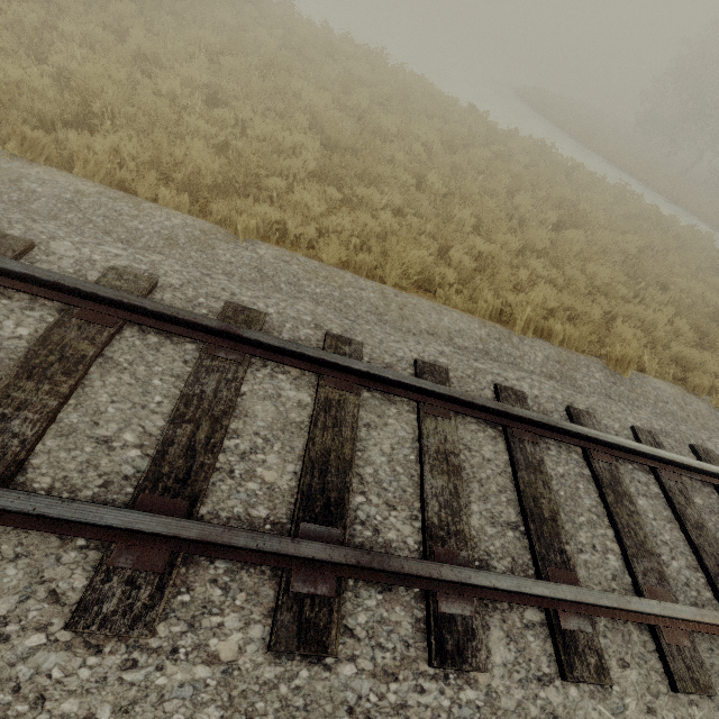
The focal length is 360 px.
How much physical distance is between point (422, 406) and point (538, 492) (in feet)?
4.22

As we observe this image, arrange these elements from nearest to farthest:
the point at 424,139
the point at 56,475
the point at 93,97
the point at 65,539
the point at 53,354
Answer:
1. the point at 65,539
2. the point at 56,475
3. the point at 53,354
4. the point at 93,97
5. the point at 424,139

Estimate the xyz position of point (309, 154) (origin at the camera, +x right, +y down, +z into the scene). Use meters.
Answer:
(-0.90, -3.67, 6.44)

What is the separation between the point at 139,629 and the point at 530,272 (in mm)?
7993

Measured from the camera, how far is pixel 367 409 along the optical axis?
10.6 ft

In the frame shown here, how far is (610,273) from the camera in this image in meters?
8.30

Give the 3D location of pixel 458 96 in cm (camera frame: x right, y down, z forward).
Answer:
(570, -1511, 2062)

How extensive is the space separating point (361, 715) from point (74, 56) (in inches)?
383

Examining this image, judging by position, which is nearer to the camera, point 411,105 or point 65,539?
point 65,539

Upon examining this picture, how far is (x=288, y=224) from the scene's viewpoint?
5195mm

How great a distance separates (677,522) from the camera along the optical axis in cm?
373

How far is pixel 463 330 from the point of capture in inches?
189

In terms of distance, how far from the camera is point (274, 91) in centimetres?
890

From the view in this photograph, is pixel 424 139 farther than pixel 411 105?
No

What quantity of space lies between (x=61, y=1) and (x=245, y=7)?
745cm

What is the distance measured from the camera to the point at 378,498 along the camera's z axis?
2750mm

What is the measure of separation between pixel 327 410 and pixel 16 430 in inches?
78.1

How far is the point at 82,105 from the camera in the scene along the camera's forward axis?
5375 millimetres

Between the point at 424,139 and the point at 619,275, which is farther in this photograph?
the point at 424,139

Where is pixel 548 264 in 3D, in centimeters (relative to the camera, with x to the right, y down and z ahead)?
(414, -208, 786)

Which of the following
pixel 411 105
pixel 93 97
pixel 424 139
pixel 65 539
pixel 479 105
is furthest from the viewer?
pixel 479 105

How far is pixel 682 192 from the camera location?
22312 mm

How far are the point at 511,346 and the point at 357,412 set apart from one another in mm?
2882
